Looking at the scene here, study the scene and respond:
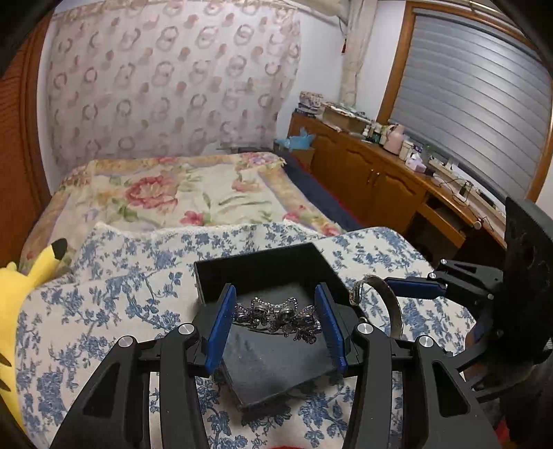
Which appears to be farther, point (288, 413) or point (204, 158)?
point (204, 158)

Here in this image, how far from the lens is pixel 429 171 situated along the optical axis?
48.22 inches

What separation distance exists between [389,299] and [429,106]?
188.0cm

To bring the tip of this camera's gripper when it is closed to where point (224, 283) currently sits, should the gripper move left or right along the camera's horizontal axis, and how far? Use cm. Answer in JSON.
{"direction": "left", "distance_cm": 5.1}

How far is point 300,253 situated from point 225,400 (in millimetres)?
166

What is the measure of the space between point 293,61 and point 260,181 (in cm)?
145.6

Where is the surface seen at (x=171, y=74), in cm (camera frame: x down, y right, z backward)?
(-127.6, -83.3, -116.7)

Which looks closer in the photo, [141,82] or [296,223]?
[296,223]

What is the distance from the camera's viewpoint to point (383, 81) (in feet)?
4.49

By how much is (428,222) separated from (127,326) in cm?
147.9

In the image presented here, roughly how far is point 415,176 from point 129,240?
1.45 metres

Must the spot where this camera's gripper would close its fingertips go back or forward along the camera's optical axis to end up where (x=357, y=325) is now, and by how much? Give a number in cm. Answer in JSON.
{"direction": "back", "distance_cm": 5.4}

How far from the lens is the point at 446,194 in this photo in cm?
100.4

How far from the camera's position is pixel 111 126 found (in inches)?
45.87

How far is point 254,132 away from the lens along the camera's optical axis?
1.87 m

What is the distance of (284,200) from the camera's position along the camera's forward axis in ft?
3.10

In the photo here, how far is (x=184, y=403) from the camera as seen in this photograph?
0.04m

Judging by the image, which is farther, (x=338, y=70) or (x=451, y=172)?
(x=338, y=70)

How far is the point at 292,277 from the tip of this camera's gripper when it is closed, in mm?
113

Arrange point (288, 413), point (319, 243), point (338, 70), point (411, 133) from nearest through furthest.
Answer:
point (288, 413)
point (319, 243)
point (411, 133)
point (338, 70)

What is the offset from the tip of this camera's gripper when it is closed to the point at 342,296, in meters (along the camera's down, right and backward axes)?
(0.025, 0.064, -0.061)

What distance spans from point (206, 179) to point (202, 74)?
1128 millimetres

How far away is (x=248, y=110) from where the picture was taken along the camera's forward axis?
1.69m

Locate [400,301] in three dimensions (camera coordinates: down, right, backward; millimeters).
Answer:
(96, 179, -261)

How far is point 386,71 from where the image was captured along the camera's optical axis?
1.29 metres

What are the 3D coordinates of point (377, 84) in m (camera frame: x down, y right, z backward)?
(-1.388, 0.929, -1.431)

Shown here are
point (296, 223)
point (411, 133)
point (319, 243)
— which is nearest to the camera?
point (319, 243)
